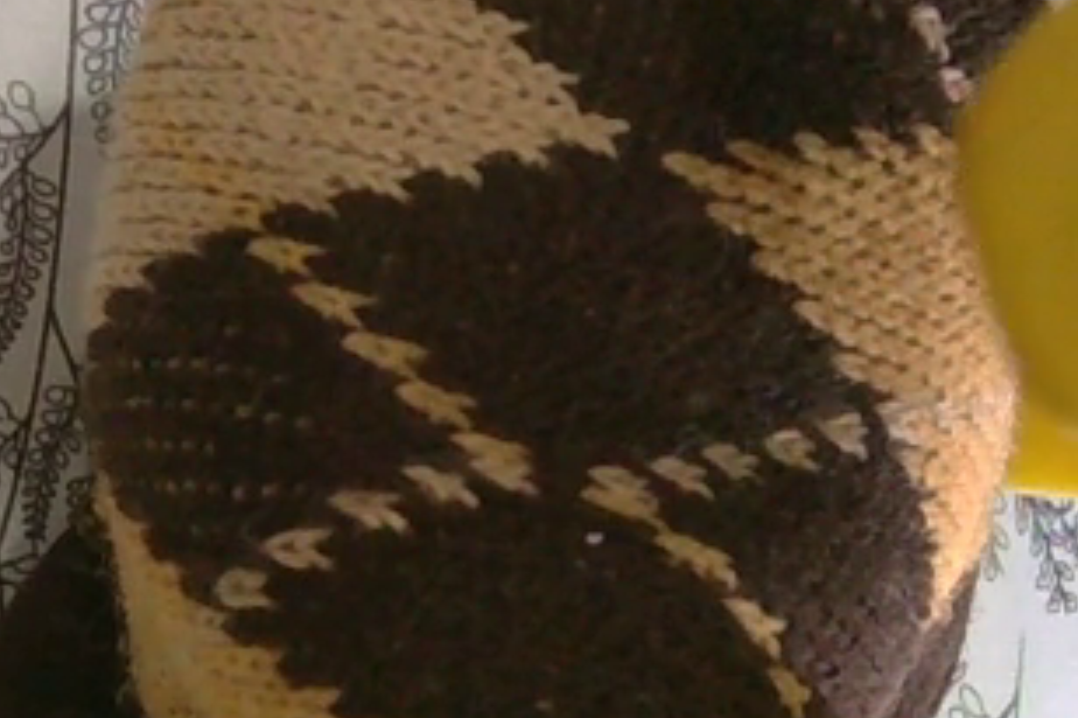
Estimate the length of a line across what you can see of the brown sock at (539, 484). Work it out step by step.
Actual size ≈ 5.0 cm
Opposite edges: (90, 429), (983, 540)
Size in pixels = √((983 - 90)² + (540 - 429)²) = 900 px
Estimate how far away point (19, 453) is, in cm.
10.3
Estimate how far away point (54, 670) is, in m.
0.09
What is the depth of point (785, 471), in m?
0.07
